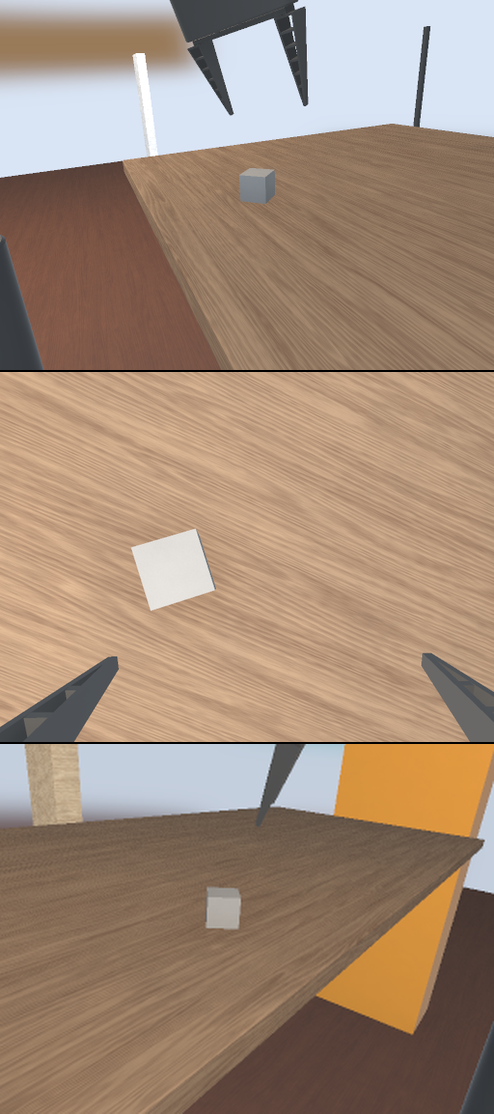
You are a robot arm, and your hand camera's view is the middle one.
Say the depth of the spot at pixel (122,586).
The z-distance from the camera to the spot at pixel (122,586) is 10 inches.
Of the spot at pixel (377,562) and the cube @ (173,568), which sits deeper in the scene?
Seen from the camera, of the spot at pixel (377,562) and the cube @ (173,568) the further one is the spot at pixel (377,562).
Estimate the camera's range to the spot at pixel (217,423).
The spot at pixel (217,423) appears at a camera distance of 11 inches.
